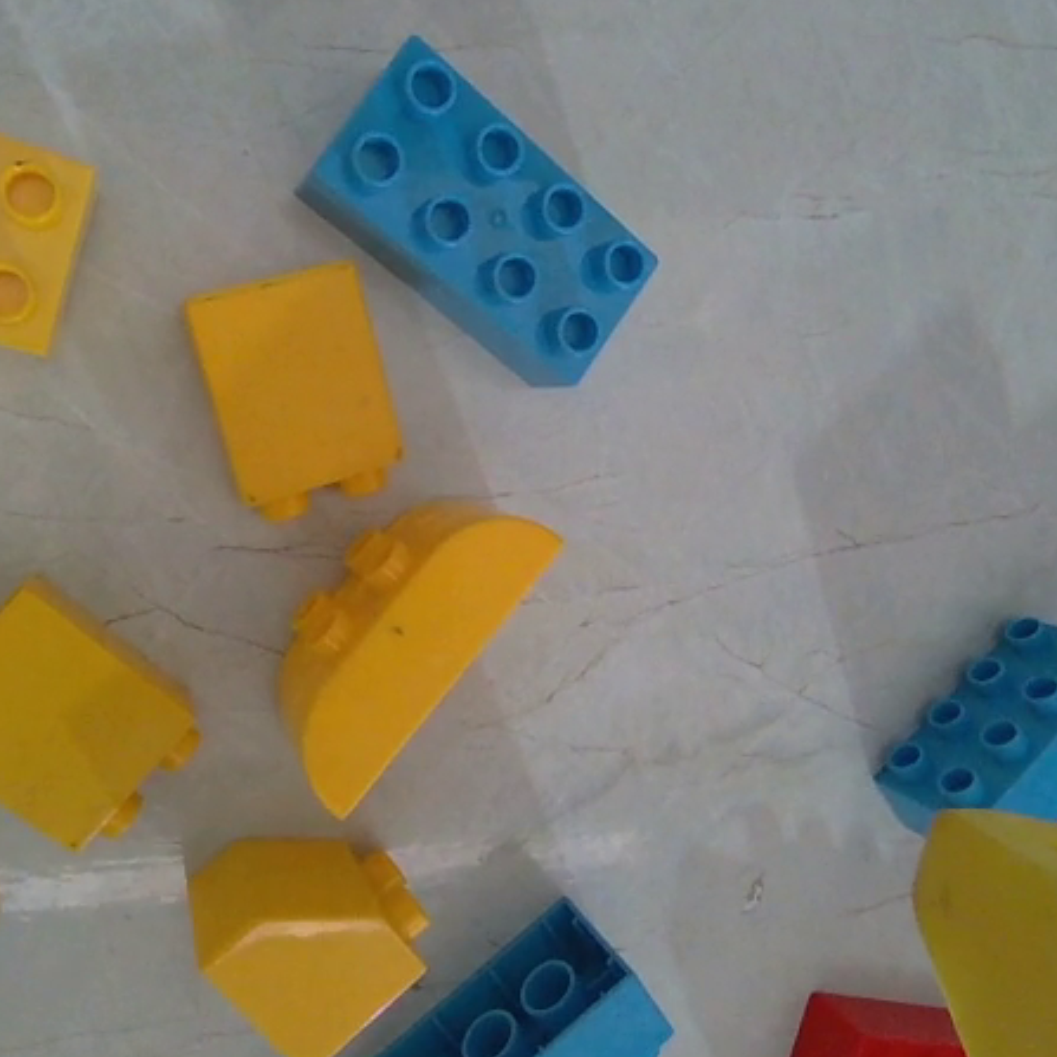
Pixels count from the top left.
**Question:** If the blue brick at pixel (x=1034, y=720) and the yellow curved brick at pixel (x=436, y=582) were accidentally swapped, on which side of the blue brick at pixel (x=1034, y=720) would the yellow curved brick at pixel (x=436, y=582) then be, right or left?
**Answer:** Right.

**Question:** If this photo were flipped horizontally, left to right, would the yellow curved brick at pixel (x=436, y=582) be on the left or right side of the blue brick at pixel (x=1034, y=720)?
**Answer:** Right.

